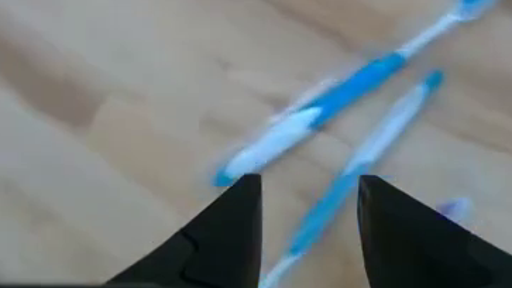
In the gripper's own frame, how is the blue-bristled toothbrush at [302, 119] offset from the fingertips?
right 0.8 cm, down 3.1 cm, forward 12.9 cm

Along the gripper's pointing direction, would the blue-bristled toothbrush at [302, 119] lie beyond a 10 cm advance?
yes

